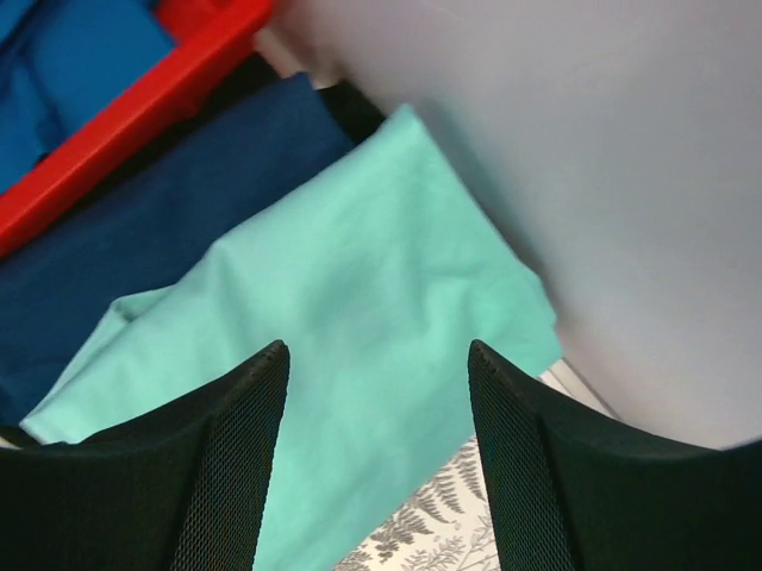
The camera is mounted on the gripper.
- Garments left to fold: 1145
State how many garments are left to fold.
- There are 1145 garments left to fold.
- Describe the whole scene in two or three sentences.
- A piece of mint-teal fabric lies in the middle of the view, next to a dark navy piece of fabric, with a red-edged object and bright blue material in the upper left corner. A plain, smooth grey surface fills the right side, and a pale surface with a dark fern-like leaf pattern shows at the bottom. Two black gripper fingers reach in from the lower edge.
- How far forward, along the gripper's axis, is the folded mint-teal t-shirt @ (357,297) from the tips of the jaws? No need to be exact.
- roughly 7 cm
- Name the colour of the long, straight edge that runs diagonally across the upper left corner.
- The edge is red.
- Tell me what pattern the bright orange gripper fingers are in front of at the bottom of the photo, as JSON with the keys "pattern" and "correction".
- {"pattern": "dark fern-like leaves on a pale surface", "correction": "The gripper fingers are black, not bright orange."}
